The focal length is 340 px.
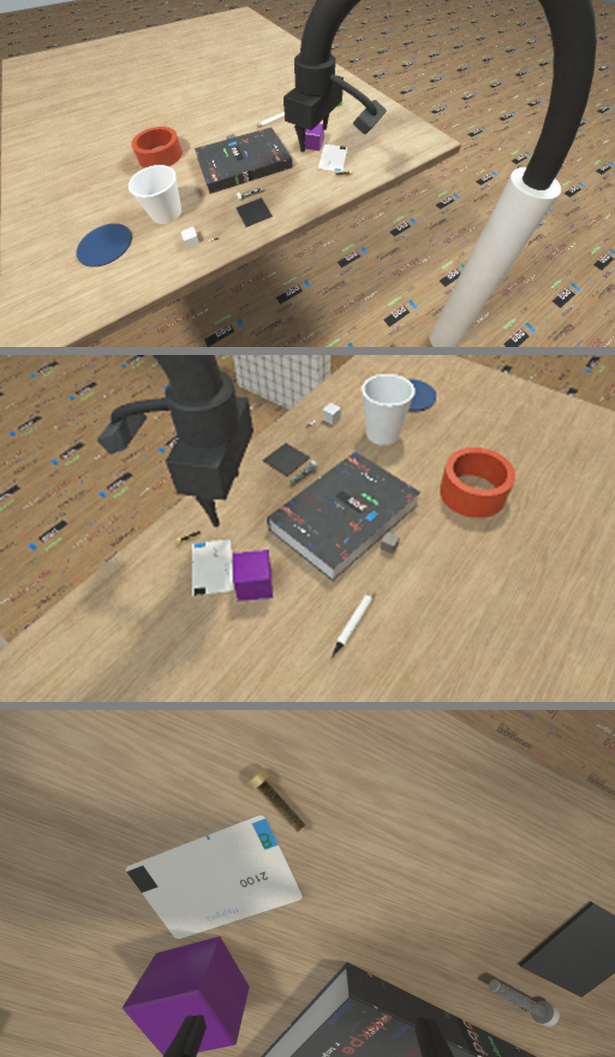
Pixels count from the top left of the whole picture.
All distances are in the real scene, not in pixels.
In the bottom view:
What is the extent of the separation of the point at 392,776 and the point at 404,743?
1.5 centimetres

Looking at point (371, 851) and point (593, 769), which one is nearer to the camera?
point (371, 851)

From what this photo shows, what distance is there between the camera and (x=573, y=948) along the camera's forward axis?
0.204 meters

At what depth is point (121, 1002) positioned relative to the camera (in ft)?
0.790

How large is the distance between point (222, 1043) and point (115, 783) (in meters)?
0.149

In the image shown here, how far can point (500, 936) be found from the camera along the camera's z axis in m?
0.204

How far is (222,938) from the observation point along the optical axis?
210mm

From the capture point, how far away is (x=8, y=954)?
8.69 inches

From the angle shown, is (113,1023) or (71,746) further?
(113,1023)

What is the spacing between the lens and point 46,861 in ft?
0.611

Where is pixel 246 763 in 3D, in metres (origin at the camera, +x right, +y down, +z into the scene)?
(-0.028, -0.056, 0.158)

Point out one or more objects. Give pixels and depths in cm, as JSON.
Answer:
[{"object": "cube", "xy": [190, 991], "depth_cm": 17.1}, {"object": "tile", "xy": [577, 952], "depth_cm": 20.5}, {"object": "card", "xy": [216, 879], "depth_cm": 18.8}, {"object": "bolt", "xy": [275, 799], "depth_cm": 15.8}]

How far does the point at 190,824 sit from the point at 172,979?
3.36 inches

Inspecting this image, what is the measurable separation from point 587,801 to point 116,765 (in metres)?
0.227

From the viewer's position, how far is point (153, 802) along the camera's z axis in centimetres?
16.8

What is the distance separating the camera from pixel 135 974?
0.227 metres

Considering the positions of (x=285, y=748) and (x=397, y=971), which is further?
(x=397, y=971)

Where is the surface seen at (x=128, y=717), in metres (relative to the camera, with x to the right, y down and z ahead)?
(-0.080, -0.074, 0.150)
